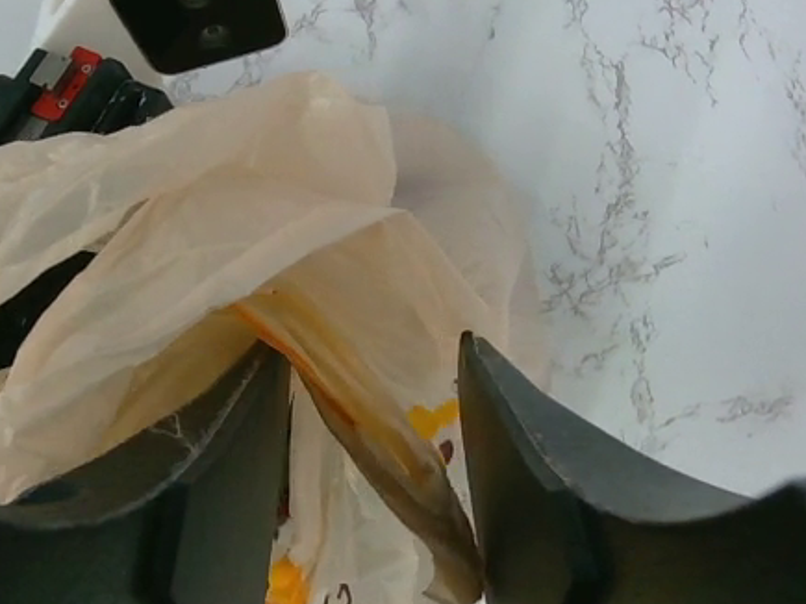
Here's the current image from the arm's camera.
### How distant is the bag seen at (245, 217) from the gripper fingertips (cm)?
about 4.3 cm

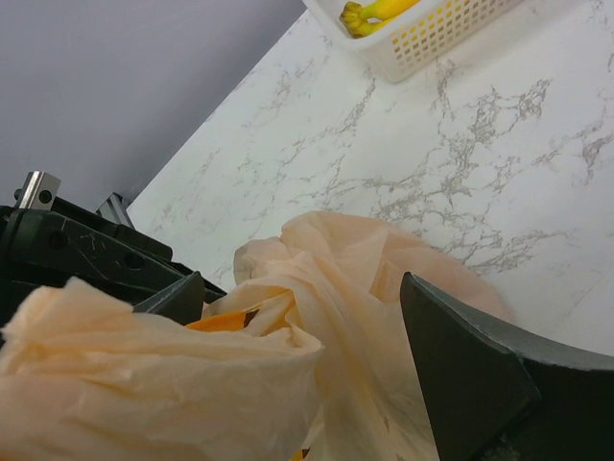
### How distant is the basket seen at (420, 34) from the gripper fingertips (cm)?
about 37.4 cm

